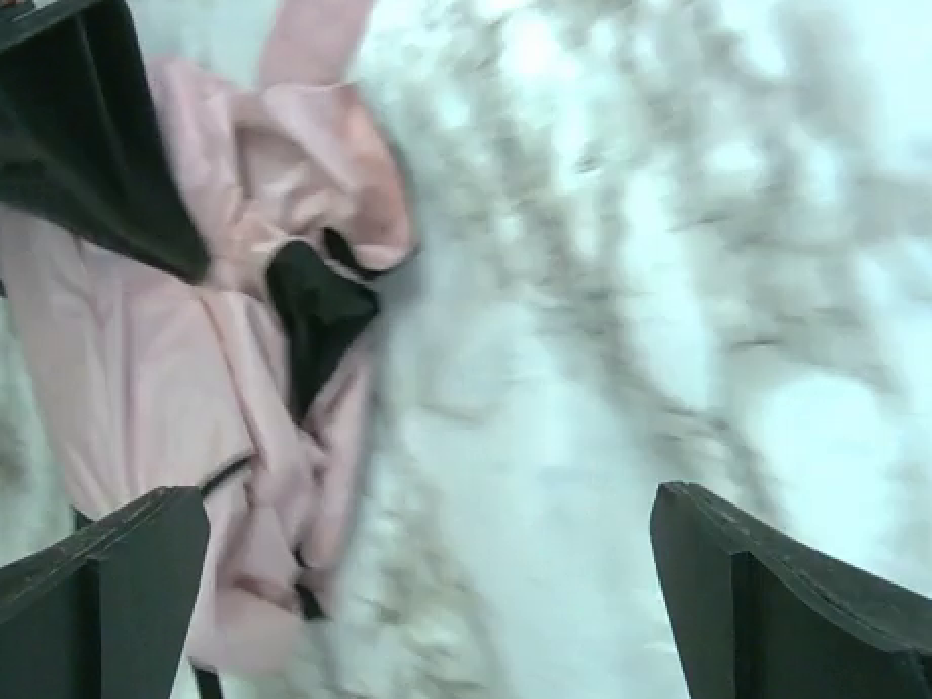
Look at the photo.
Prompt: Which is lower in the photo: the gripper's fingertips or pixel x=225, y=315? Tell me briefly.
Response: The gripper's fingertips are lower in the photo.

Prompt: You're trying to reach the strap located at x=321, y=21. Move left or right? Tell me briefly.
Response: I'm going with left.

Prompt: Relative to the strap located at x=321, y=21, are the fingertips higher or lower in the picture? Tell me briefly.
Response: In the picture, the fingertips appear lower than the strap located at x=321, y=21.

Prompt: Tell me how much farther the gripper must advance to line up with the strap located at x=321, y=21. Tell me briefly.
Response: 18 cm or so.

